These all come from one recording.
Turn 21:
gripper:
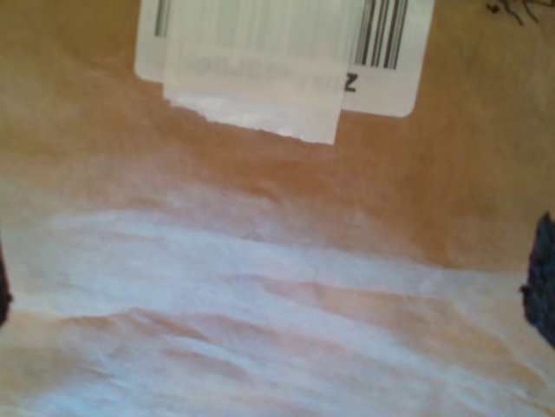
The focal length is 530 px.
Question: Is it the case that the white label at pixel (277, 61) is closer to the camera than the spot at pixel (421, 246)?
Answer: yes

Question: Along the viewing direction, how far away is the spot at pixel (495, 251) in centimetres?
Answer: 17.2

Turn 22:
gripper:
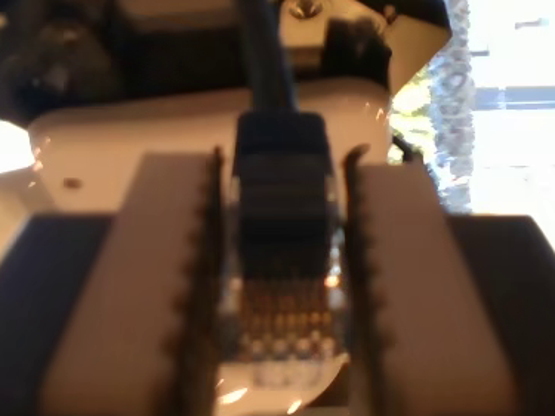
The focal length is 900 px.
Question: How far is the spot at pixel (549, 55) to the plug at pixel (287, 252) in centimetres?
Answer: 254.3

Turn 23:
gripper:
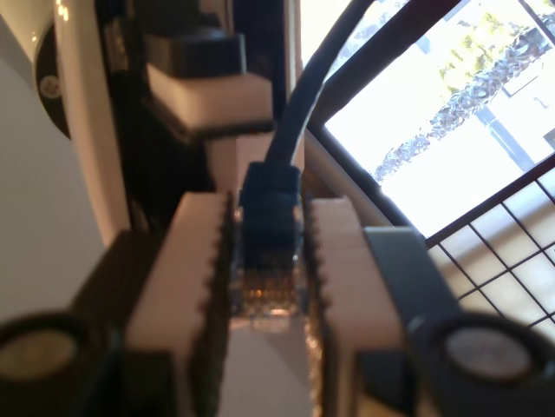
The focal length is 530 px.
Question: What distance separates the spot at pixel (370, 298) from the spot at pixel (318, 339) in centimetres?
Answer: 1.2

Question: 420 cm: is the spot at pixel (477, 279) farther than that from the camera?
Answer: no

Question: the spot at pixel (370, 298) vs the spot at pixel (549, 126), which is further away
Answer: spot at pixel (549, 126)

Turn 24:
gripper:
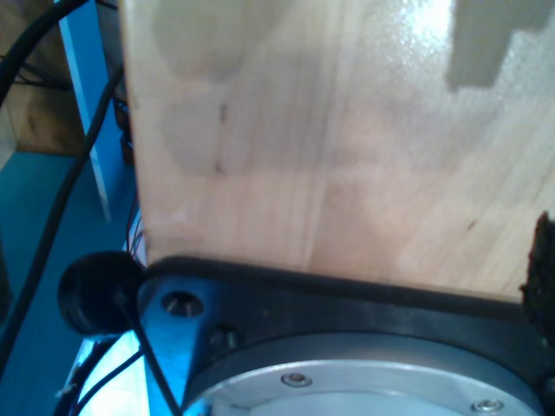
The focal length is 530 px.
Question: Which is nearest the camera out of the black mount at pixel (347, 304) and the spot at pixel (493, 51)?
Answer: spot at pixel (493, 51)

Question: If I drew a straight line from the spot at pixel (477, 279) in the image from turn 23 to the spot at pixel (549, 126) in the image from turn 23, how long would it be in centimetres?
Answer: 73.3

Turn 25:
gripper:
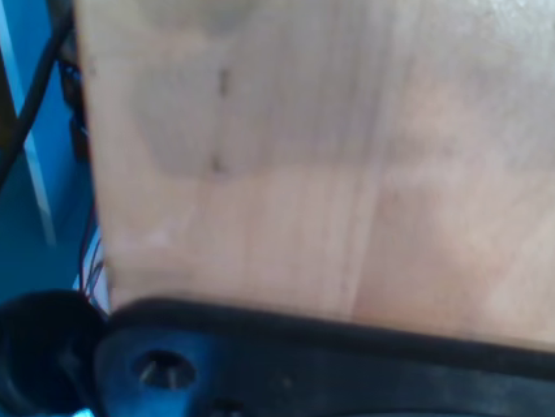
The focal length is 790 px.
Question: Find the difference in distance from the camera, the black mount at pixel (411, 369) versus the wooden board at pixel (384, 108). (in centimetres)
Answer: 2.7

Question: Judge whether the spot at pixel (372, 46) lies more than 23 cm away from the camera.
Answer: no

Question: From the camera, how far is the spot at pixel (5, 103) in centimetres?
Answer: 119.0

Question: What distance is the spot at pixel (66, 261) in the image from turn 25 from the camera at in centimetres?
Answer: 104.5

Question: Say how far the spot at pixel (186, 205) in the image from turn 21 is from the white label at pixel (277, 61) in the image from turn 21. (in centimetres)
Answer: 6.3

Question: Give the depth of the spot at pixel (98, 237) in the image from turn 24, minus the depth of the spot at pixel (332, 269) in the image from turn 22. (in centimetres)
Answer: 93.0

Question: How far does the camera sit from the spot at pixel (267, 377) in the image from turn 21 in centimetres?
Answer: 24.5

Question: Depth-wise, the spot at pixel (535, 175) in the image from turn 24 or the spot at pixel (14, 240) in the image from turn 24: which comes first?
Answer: spot at pixel (535, 175) in the image from turn 24

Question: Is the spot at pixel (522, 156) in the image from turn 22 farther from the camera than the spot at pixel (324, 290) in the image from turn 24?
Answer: yes

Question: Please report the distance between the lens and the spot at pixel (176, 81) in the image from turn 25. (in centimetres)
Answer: 10.1

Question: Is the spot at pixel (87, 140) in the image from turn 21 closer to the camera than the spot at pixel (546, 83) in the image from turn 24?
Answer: no

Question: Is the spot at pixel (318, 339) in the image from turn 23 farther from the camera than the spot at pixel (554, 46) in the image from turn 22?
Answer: no

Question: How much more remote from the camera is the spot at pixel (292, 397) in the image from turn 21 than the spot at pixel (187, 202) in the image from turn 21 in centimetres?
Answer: 6.4

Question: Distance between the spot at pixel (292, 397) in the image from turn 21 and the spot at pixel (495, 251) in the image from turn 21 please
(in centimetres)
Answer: 12.3

